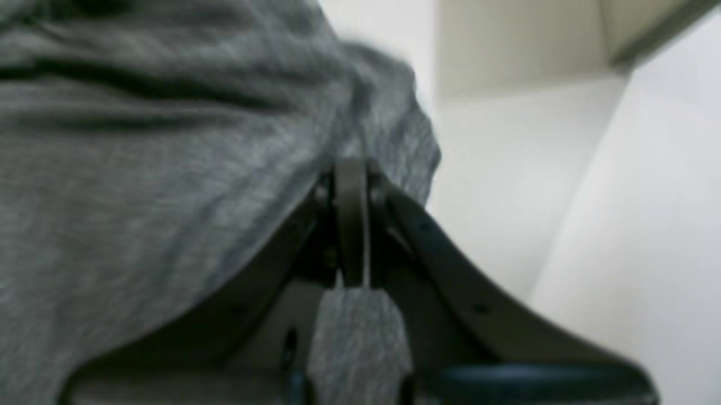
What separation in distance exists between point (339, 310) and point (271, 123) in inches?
4.48

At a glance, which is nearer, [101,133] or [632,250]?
[101,133]

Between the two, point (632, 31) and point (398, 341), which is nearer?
point (398, 341)

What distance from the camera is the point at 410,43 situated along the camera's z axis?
218 mm

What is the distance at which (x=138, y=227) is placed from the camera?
157mm

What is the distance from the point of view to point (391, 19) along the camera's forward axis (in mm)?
219

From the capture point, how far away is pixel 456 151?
0.207 metres

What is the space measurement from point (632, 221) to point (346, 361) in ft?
0.749

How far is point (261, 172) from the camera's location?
17.0cm

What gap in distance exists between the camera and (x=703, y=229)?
0.242m

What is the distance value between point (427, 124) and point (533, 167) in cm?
8.3

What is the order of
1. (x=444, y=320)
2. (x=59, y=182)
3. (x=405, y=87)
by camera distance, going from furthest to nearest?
(x=405, y=87), (x=59, y=182), (x=444, y=320)

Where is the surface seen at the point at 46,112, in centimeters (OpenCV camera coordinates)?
(-16.2, -4.7, 15.5)

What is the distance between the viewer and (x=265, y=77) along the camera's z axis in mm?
181

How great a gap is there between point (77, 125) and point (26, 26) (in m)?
0.070

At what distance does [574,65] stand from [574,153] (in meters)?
0.079

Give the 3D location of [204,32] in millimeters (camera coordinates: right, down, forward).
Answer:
(-95, -103, 185)

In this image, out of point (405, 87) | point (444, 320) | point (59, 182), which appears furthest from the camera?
point (405, 87)

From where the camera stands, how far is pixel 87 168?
0.158 meters

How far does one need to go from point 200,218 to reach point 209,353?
0.131 meters

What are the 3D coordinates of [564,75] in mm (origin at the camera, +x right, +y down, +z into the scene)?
(160, -102, 243)

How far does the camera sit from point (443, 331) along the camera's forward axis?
0.062 metres

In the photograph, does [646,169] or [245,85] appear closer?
[245,85]
